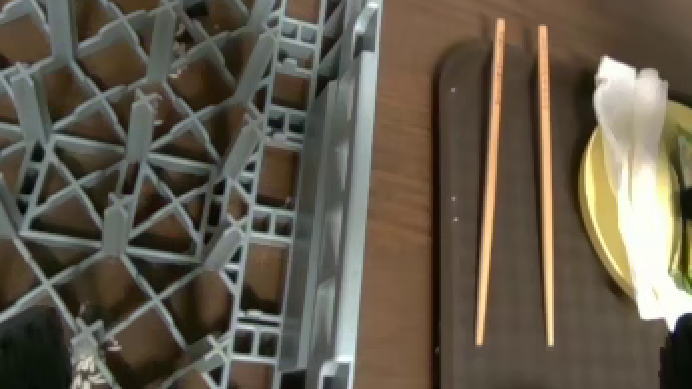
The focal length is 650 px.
jaw tip to the grey dish rack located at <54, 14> distance: 30.5 cm.
forward gap from the gripper tips along the gripper's pointing direction to the wooden chopstick located at <497, 40>: 40.0 cm.
the wooden chopstick located at <497, 40> horizontal side vs hand: Right.
